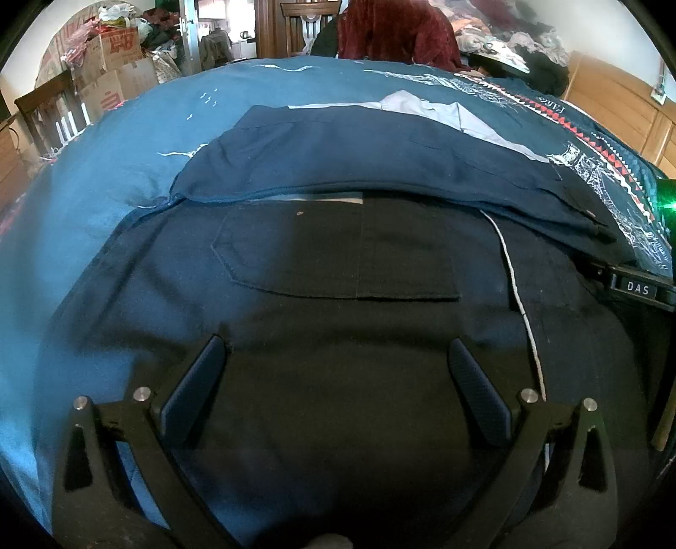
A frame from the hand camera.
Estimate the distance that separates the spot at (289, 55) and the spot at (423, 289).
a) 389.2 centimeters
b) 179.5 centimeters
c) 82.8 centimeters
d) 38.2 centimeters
b
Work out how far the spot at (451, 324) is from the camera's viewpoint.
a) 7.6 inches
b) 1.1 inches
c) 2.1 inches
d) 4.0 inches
d
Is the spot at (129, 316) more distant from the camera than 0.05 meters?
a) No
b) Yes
b
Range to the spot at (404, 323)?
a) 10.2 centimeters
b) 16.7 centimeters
a
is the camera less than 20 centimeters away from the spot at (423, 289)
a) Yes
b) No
a
